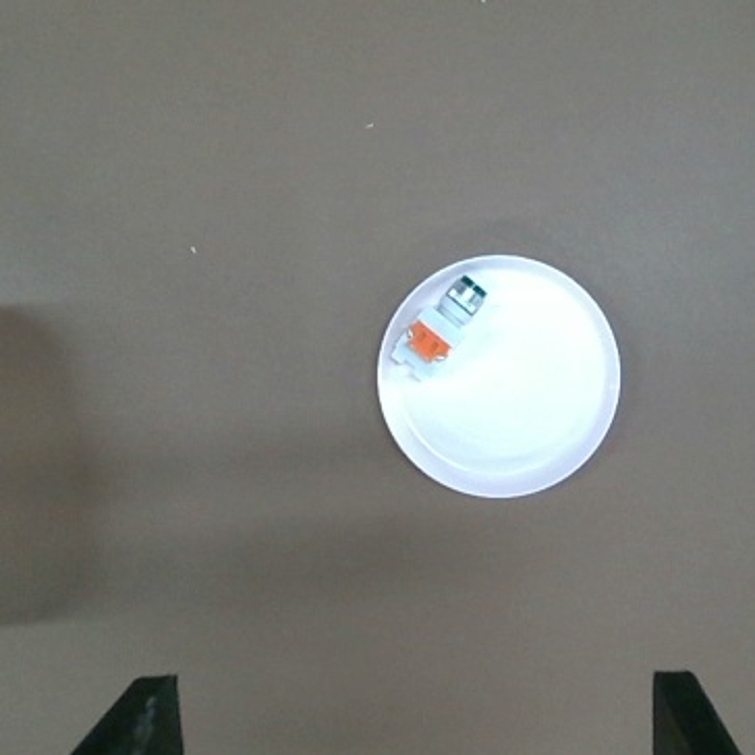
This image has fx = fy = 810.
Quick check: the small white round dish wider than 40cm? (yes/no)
No.
